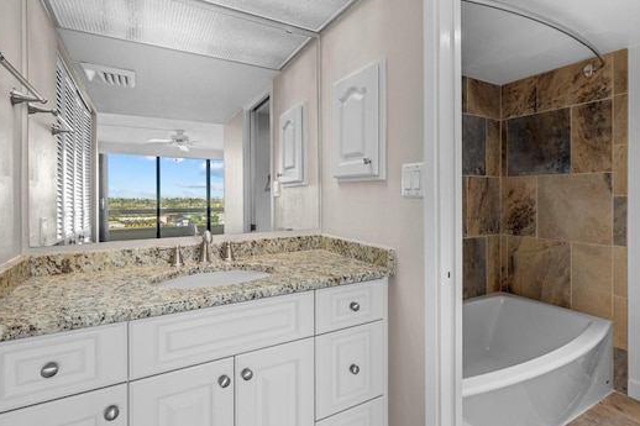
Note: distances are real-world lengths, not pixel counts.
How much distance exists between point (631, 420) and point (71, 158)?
9.97 ft

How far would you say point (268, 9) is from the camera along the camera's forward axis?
1625 mm

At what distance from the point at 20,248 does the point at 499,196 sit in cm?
291

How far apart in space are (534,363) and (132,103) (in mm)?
2185

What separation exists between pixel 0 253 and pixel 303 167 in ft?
3.97

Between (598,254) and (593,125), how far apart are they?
33.2 inches

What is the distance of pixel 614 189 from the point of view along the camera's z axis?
2.13 m

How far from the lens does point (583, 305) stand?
2313mm

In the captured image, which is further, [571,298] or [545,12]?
[571,298]

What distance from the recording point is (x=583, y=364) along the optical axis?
193 cm

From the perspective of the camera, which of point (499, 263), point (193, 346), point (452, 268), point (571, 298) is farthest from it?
point (499, 263)

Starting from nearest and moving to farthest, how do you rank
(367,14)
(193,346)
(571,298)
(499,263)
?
(193,346), (367,14), (571,298), (499,263)

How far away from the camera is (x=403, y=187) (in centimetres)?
133

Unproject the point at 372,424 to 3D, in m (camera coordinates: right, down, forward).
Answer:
(0.21, 0.80, 1.40)

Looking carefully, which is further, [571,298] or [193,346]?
[571,298]

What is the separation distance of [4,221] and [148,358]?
62 cm

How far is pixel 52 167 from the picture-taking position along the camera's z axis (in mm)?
1352

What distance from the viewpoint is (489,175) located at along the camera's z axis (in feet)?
9.00

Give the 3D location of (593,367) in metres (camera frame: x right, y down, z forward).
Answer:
(1.60, 0.90, 2.04)

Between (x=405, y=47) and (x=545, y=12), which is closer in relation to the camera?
(x=405, y=47)

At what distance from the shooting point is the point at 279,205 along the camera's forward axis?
6.02 ft

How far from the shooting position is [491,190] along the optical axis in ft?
9.02

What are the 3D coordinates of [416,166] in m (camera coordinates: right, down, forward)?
(0.35, -0.17, 1.27)
